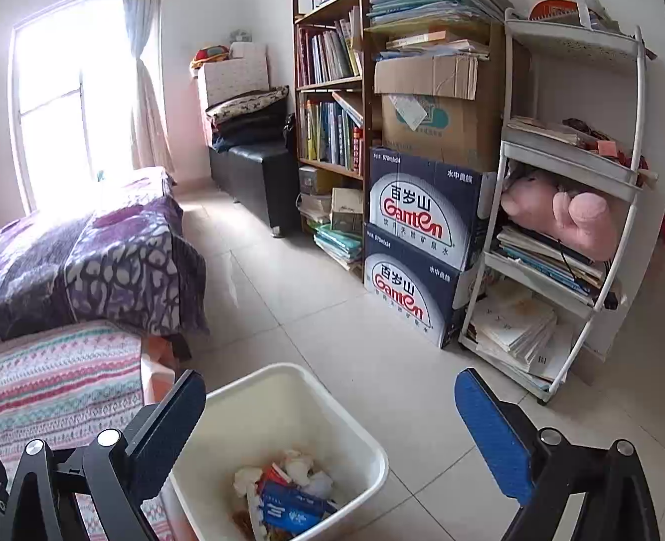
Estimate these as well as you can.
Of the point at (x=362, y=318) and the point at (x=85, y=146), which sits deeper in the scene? The point at (x=85, y=146).
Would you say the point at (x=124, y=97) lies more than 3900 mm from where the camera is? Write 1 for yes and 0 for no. 0
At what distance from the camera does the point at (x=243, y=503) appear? 383 mm.
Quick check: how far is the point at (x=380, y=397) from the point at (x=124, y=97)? 2728 mm.
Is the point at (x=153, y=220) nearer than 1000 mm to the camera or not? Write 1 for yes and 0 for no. 1
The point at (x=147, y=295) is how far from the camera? 558 mm.
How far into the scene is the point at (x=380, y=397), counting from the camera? 649 mm.
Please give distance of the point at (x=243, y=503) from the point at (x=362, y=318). 610 mm.
